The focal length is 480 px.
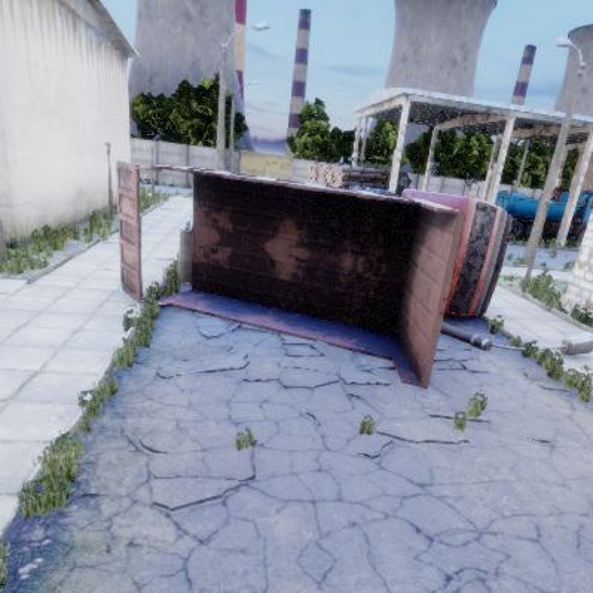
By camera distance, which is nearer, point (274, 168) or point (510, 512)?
point (510, 512)

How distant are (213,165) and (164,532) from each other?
45.6 metres

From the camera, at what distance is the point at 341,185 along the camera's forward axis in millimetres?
32303

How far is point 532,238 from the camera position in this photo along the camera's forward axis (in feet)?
77.0

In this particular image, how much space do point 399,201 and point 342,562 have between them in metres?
6.35

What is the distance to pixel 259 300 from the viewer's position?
12059 millimetres

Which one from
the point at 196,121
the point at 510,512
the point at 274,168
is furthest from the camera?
the point at 274,168

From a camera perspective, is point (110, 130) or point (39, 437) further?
point (110, 130)

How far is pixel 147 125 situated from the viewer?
50136 mm

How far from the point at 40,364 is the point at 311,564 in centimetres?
586

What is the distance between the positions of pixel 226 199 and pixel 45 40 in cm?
1101

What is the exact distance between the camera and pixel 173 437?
6170 millimetres

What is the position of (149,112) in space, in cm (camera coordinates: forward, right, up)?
(4821, -1375, 1702)

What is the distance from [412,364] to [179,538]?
5747 mm

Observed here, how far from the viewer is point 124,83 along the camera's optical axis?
28.8 metres

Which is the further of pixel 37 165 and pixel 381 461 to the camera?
pixel 37 165

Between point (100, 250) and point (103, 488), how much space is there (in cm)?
1308

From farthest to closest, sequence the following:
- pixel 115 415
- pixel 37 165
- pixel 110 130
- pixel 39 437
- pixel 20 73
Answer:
pixel 110 130
pixel 37 165
pixel 20 73
pixel 115 415
pixel 39 437

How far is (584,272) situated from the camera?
14.4 m

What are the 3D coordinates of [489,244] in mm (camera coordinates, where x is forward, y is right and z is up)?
(12219, 4978, 1282)

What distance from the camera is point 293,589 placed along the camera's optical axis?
402 centimetres

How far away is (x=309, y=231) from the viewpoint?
11.1 meters

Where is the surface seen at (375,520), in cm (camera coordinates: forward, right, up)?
(497, 87, -249)
